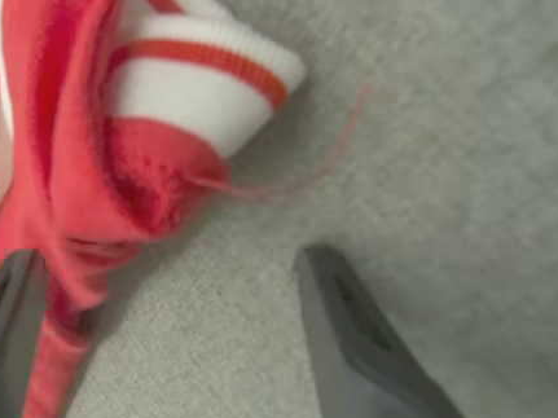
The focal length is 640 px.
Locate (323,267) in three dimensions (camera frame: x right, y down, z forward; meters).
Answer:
(0.006, 0.008, 0.093)

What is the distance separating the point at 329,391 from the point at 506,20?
4.9 cm

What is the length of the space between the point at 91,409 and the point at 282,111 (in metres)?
0.160

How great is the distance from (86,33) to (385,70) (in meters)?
0.041

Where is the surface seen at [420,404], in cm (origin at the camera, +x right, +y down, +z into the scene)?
(1.5, 2.2, 7.6)

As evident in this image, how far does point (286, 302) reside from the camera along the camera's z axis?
4.30 inches

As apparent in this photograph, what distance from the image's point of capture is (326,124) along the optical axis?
0.087 metres

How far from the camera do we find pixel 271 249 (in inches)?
4.17

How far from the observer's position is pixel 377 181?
0.279ft

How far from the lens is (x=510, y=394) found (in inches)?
3.39

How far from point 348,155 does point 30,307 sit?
5.2cm

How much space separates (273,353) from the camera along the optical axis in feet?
0.393

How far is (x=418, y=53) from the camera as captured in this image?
0.074 meters

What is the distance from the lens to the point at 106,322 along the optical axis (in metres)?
0.172

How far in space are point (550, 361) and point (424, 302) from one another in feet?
0.051

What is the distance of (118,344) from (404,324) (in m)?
0.102

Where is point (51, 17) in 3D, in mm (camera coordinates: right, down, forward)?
(-32, -27, 87)

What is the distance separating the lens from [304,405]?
0.394 feet
